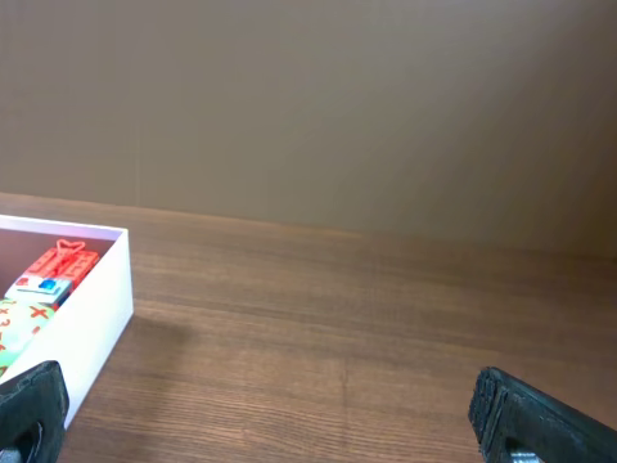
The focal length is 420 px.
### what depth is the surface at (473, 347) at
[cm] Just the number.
42.7

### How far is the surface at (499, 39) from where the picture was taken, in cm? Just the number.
53.5

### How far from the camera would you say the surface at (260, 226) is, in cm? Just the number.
61.8

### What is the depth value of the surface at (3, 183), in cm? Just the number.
60.4

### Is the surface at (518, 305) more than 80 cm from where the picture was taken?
No.

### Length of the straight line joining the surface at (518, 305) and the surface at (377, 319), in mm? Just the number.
189

